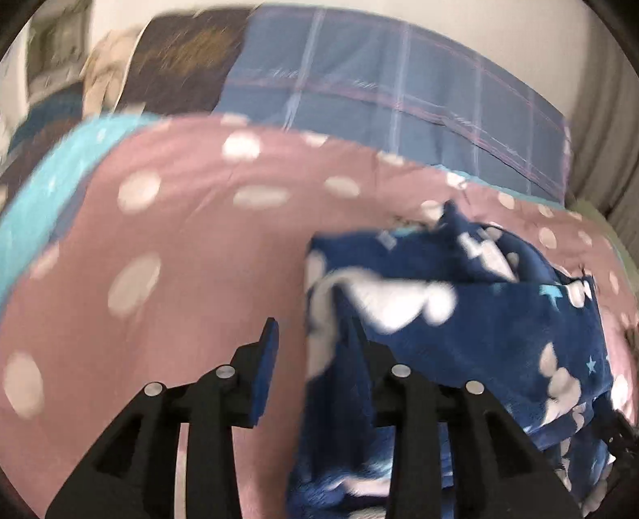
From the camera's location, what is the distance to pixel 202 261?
21.2 centimetres

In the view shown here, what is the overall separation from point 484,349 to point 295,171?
39.7cm

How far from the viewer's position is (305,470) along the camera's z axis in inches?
3.81

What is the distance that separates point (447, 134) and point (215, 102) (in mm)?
737

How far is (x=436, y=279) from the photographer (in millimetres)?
202

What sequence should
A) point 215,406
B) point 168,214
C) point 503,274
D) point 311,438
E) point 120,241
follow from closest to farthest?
point 215,406 → point 311,438 → point 503,274 → point 120,241 → point 168,214

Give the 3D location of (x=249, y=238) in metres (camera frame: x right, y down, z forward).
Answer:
(-0.069, -0.021, 0.237)

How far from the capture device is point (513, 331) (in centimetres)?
14.1

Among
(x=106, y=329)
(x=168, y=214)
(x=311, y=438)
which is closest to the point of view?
(x=311, y=438)

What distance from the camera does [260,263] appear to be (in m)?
0.213

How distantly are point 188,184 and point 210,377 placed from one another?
33.1 cm

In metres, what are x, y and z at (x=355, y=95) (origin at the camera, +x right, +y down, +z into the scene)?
(0.112, -0.495, 0.634)

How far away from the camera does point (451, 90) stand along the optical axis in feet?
2.032

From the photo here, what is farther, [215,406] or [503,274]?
[503,274]

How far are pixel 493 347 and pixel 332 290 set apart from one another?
0.408 ft

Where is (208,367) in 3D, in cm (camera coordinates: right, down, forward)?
(-7.4, 7.2, 14.5)

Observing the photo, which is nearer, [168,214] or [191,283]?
[191,283]

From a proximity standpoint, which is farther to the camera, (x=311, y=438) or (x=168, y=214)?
(x=168, y=214)

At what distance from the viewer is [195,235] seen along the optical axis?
0.784 ft

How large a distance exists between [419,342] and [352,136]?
2.138 ft

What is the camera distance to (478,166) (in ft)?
2.218

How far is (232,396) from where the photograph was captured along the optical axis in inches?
2.66

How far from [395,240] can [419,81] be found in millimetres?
737
